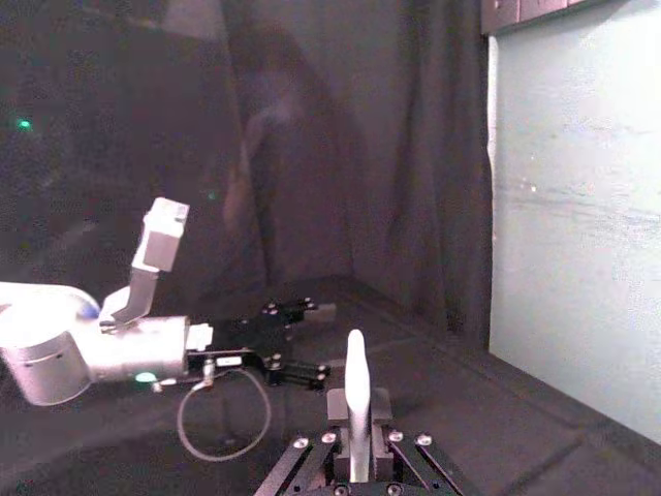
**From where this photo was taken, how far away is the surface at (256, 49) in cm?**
73.3 centimeters

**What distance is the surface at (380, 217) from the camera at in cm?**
89.1 centimeters

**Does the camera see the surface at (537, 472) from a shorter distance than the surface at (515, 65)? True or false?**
true

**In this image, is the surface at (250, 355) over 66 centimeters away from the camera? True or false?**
false

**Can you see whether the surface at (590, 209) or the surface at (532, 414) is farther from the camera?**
the surface at (590, 209)

